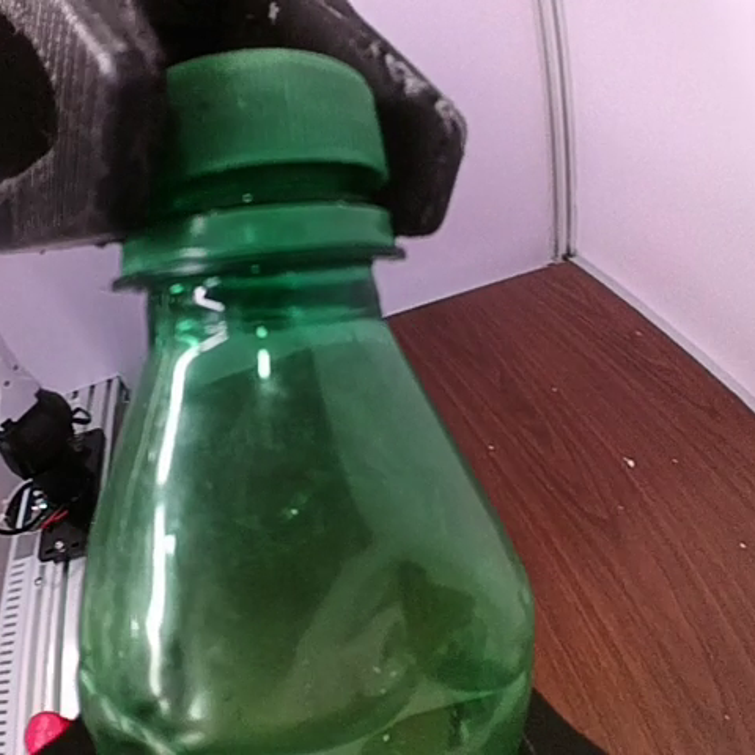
Query: Reading the image from its top edge downward, does the green bottle @ (x=307, y=589) come before the green cap @ (x=261, y=158)?
Result: No
Query: If the camera swivels sideways, in which direction, right or left, does the green cap @ (x=261, y=158) get centred before it is lost?
Result: Left
